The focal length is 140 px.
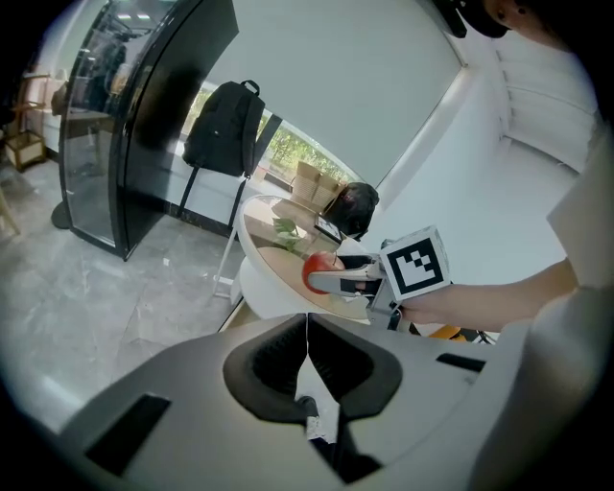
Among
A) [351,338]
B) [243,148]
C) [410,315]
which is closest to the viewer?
[351,338]

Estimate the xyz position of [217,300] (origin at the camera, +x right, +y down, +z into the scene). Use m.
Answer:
(-0.418, 0.268, 0.589)

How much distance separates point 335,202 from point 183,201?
0.933m

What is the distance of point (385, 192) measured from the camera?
3.669ft

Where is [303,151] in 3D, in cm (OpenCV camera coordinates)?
(-2.7, -70.4, 100.0)

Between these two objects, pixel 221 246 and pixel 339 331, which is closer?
pixel 339 331

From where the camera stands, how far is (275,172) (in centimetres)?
106.7

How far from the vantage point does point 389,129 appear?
0.882 metres

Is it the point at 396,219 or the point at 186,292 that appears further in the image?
the point at 396,219

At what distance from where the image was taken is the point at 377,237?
1.214m

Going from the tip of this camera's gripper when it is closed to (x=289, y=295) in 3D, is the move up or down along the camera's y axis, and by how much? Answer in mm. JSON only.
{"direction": "down", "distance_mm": 47}

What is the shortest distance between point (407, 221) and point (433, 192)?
0.366 meters

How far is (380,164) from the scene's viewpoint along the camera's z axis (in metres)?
1.056

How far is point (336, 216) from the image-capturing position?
3.301 ft

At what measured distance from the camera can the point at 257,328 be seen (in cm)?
7.6

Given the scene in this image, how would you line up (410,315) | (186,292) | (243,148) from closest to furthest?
(410,315), (186,292), (243,148)

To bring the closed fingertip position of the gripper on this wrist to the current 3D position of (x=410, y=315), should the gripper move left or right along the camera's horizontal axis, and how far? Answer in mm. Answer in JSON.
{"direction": "right", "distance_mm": 144}

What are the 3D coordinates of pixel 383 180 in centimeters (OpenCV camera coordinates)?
(68.4, -56.3, 116.4)

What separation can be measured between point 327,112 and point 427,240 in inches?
41.87

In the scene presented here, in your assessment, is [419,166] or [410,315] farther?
[419,166]

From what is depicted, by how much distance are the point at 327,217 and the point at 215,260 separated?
0.799 metres

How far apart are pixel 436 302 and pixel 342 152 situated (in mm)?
1100

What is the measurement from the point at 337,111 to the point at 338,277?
1097mm

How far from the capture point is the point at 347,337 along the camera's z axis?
70mm

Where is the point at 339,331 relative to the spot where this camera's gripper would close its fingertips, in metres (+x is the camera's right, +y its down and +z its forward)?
(0.011, -0.001, -0.033)

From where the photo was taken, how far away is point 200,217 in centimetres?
79.8

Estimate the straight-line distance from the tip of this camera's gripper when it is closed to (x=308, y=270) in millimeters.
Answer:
131
